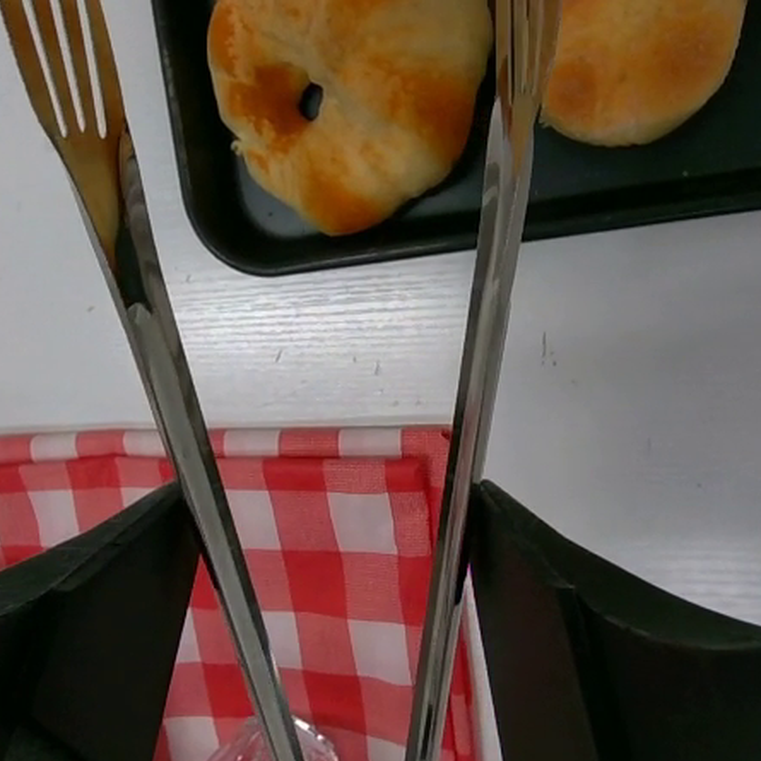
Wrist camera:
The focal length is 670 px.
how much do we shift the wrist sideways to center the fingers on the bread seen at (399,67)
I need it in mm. right: 18 mm
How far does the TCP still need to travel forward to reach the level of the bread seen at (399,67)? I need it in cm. 14.8 cm
